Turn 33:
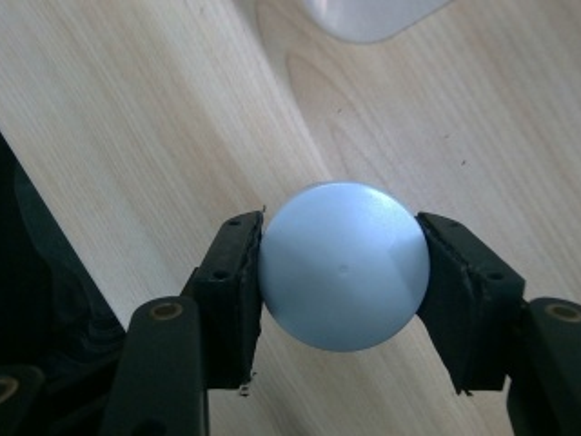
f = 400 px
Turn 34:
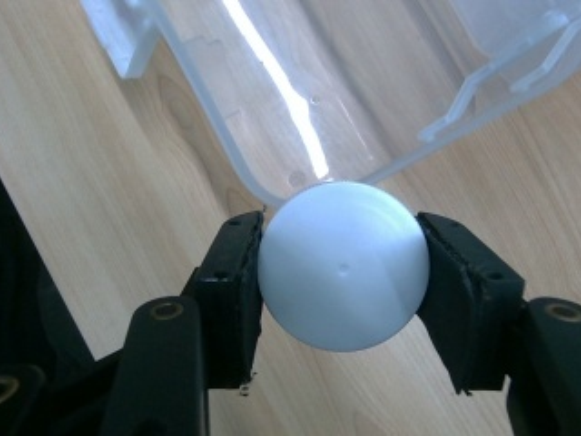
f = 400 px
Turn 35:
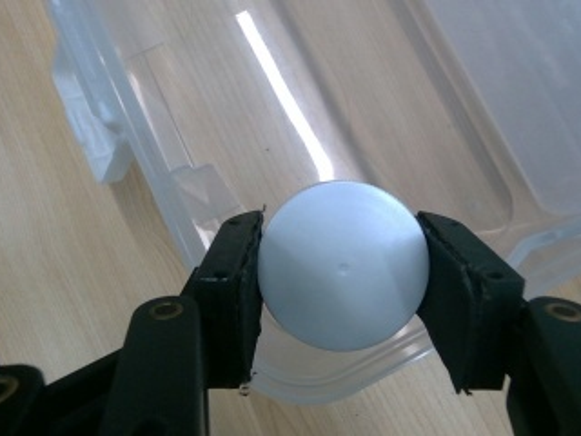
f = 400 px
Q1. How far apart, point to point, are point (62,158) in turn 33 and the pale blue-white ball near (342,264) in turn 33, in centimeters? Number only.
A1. 15.9

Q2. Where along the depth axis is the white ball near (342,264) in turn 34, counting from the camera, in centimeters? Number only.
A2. 8.7

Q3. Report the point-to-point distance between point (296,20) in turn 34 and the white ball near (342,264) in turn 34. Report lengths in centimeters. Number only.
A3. 26.3

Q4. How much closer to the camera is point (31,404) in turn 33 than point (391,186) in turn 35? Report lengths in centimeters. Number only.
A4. 20.0

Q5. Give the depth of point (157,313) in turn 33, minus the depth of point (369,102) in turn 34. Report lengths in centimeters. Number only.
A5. -22.0

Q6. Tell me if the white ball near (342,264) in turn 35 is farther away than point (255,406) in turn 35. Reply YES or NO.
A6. NO.

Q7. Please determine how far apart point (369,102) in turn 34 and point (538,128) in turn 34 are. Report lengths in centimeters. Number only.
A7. 13.0

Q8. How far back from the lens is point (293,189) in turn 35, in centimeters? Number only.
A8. 25.2

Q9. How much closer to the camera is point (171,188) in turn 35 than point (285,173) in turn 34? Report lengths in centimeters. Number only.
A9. 12.3

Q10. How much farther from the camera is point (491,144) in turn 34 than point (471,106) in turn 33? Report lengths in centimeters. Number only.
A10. 11.2

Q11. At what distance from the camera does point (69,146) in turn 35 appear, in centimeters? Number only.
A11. 25.6

